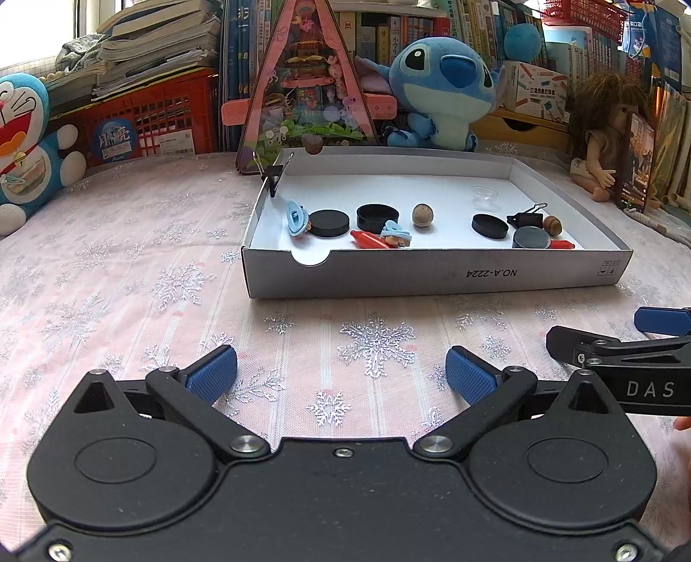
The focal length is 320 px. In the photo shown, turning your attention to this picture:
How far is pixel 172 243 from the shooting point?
0.23 metres

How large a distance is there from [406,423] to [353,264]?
86 mm

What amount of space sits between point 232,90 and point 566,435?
0.52m

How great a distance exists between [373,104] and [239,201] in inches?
8.51

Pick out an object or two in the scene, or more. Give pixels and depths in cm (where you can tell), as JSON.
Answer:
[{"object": "pink tablecloth", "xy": [130, 276], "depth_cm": 20.0}, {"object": "window", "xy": [35, 30]}]

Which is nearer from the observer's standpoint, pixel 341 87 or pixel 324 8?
pixel 324 8

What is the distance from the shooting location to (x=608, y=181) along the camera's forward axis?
0.34 metres

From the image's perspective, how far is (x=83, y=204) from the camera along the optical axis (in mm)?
313

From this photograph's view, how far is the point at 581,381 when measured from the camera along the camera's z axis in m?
0.07

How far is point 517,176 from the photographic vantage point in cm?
36.1

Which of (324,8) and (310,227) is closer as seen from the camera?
(310,227)

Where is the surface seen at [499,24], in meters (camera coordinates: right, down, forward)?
(0.282, -0.446, 0.401)

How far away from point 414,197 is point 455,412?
9.07 inches

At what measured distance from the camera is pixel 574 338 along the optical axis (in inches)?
5.09

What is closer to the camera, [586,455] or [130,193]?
[586,455]

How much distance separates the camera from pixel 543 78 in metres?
0.41

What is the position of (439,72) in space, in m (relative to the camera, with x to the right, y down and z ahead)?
(0.114, -0.238, 0.320)

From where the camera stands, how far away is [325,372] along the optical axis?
0.15 metres
